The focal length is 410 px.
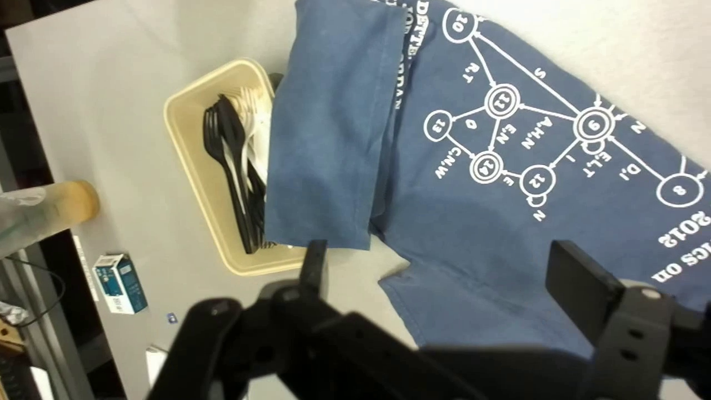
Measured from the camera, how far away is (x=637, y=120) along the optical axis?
0.312 meters

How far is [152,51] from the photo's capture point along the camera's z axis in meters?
0.516

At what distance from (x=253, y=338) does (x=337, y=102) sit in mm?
299

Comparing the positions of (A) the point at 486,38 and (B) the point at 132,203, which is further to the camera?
(B) the point at 132,203

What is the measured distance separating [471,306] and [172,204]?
0.435m

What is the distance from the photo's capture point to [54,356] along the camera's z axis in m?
0.896

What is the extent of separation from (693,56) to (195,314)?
0.354 m

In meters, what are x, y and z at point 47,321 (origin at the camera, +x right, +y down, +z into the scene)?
(-0.662, 0.258, 0.873)

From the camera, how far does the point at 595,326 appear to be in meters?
0.128

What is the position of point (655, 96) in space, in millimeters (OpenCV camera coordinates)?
(221, -77, 302)

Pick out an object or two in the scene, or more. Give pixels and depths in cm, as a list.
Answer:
- cream rectangular cutlery tub (188, 150): 48.4 cm

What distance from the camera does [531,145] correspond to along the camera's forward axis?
0.339 meters

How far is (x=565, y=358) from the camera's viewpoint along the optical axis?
93mm

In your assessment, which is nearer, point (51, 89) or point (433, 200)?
point (433, 200)

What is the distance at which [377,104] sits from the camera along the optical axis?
372mm

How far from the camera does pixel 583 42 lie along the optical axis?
30.8 centimetres

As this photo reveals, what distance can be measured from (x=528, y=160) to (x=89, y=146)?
0.631 meters

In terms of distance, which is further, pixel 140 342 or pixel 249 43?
pixel 140 342
